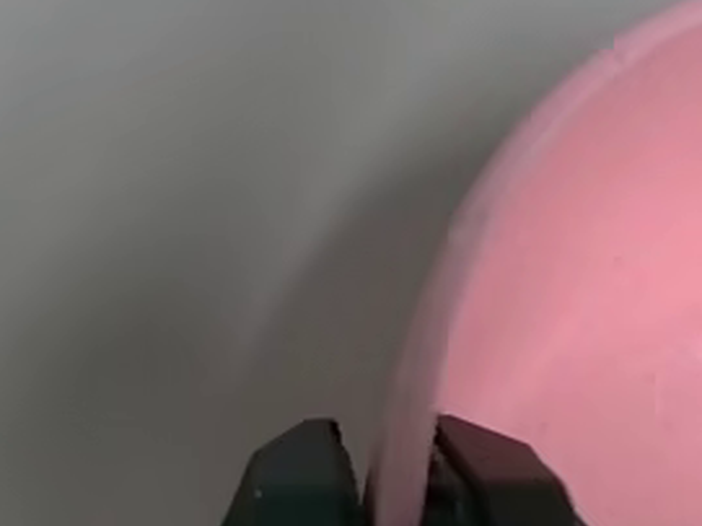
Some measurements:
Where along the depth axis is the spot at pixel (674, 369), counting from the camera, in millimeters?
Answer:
Its depth is about 131 millimeters.
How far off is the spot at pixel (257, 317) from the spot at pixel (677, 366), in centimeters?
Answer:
That's roughly 6 centimeters.
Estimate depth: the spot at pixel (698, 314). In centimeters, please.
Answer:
About 13 centimeters.
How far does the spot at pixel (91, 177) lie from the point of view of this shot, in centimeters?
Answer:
Maybe 16 centimeters.
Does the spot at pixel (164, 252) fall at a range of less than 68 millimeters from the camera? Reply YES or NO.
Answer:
NO.
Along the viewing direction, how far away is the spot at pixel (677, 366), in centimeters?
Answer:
The camera is 13 centimeters from the spot at pixel (677, 366).
